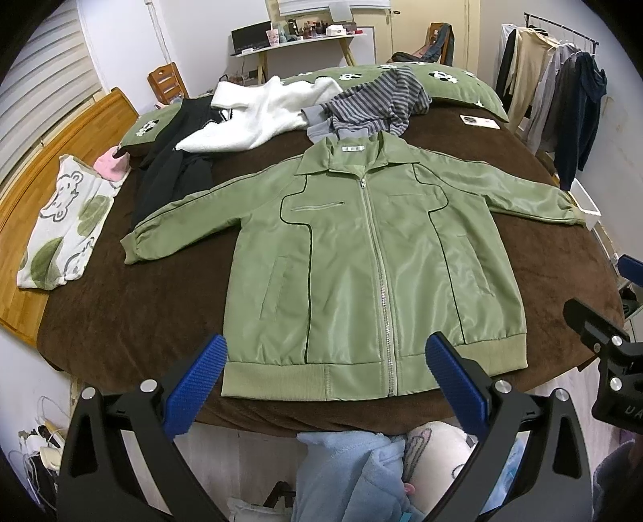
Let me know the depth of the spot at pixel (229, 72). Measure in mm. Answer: 1633
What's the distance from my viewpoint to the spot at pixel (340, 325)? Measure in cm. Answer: 35.6
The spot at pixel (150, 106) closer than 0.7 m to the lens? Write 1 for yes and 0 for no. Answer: 0
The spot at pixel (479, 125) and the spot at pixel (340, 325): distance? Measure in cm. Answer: 91.6
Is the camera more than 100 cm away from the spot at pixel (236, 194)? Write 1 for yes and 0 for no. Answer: 0
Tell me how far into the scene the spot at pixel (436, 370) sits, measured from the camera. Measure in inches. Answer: 3.7
